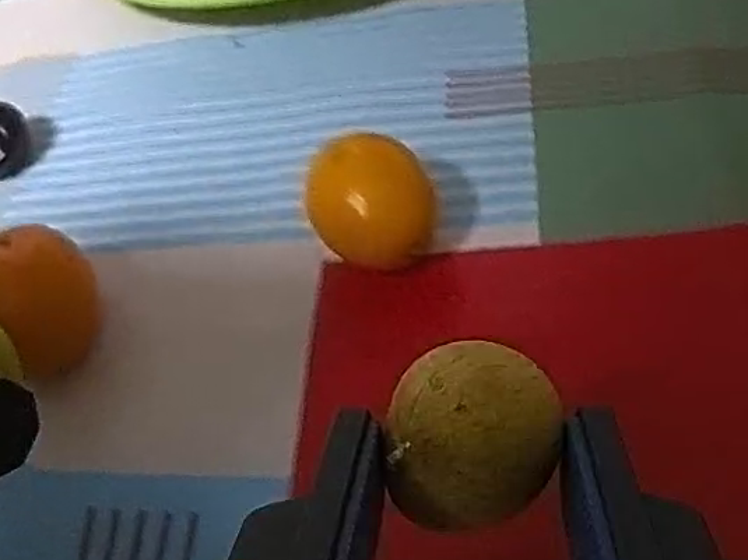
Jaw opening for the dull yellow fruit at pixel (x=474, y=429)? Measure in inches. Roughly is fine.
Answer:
1 in
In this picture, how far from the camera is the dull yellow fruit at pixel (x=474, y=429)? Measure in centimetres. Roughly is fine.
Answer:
11 cm
